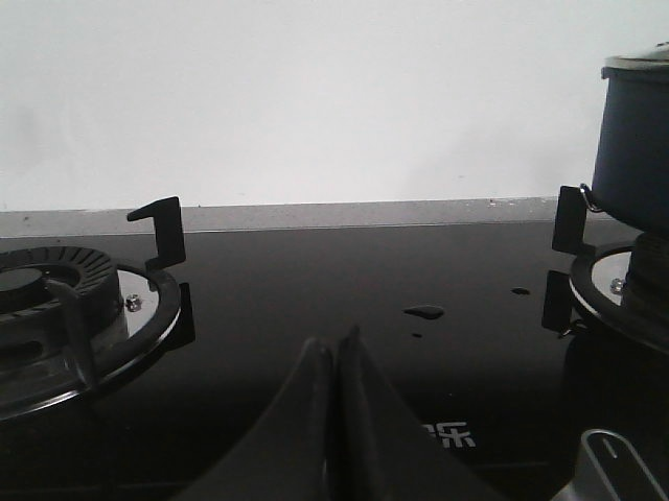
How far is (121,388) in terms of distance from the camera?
263 mm

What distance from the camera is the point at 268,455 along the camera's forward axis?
0.066 m

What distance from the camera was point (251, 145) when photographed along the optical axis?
540 millimetres

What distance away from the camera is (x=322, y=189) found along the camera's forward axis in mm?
562

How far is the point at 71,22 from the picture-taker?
0.489 meters

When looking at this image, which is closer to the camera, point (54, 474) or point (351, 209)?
point (54, 474)

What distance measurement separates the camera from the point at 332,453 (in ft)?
0.288

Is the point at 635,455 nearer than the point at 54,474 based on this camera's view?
Yes

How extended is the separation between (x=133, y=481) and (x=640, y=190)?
28.8 centimetres

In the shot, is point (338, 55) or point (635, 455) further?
point (338, 55)

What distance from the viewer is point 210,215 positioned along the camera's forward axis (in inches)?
20.92

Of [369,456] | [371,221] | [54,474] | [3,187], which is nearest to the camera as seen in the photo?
[369,456]

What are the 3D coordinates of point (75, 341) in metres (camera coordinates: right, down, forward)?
(-0.129, 0.057, 0.256)

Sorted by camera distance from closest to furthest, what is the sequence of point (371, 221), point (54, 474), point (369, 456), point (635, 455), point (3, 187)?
1. point (369, 456)
2. point (635, 455)
3. point (54, 474)
4. point (371, 221)
5. point (3, 187)

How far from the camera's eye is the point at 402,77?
0.529 meters

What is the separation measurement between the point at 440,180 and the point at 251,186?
20.8 cm

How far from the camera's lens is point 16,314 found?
266 millimetres

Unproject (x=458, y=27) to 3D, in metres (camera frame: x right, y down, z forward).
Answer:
(0.123, -0.201, 0.518)

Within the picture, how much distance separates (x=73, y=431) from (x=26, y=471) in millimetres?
25

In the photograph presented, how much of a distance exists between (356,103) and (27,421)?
1.318ft

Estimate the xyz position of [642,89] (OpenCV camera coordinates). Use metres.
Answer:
(0.161, -0.073, 0.272)

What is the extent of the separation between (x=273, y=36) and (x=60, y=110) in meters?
0.225

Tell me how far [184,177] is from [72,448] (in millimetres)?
358
